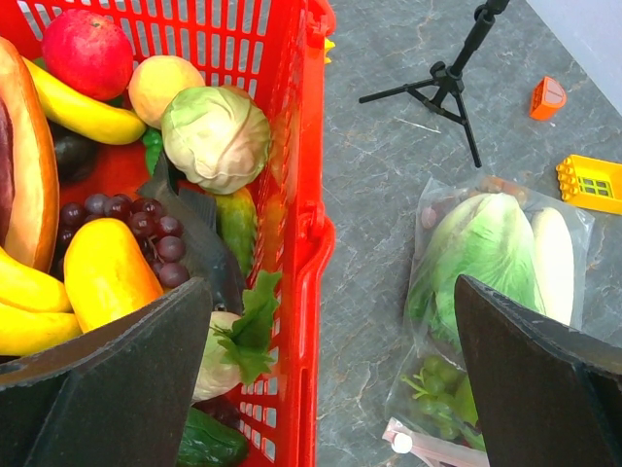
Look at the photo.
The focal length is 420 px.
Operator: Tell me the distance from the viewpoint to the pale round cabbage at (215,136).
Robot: The camera is separated from the pale round cabbage at (215,136) by 13.8 in.
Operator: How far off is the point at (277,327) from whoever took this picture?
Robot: The point at (277,327) lies at roughly 9.1 in from the camera.
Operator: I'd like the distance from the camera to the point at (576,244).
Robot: Looking through the camera, the point at (576,244) is about 21.0 in away.
